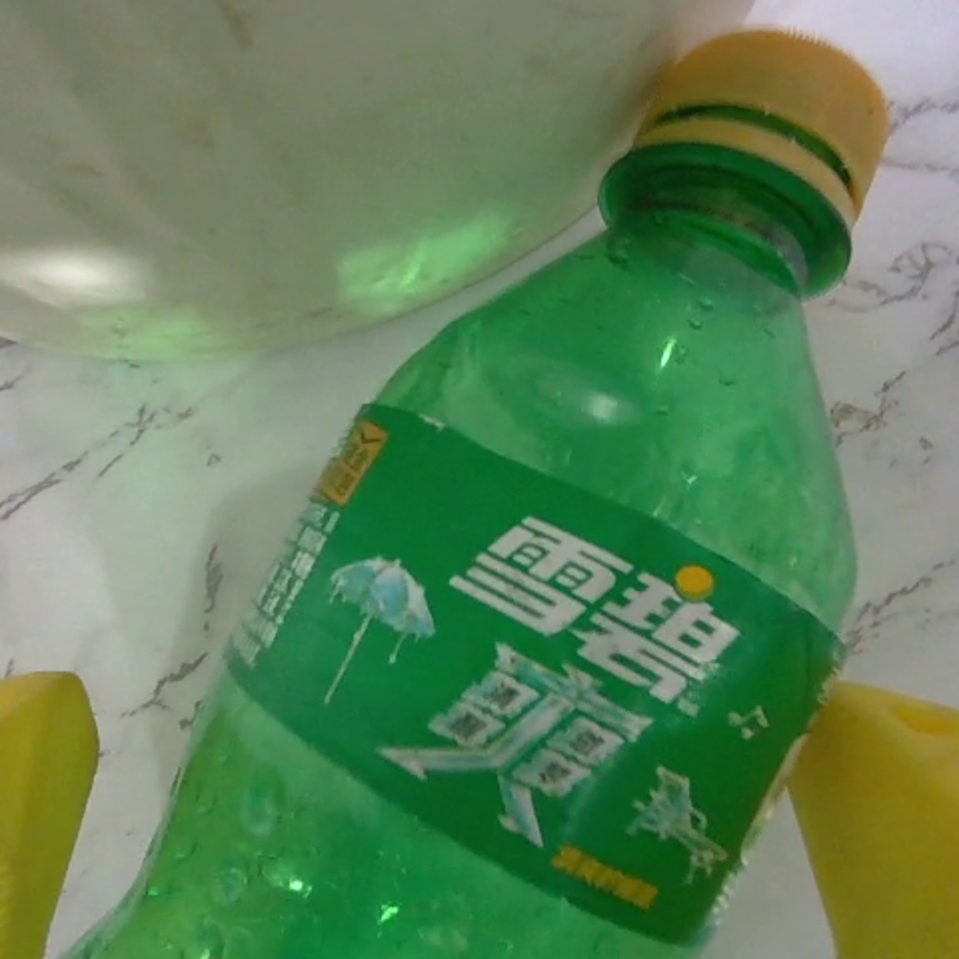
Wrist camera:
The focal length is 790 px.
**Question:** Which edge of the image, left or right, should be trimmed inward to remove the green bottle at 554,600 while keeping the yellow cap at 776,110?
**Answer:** left

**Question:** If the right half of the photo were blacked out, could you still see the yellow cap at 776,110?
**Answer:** no

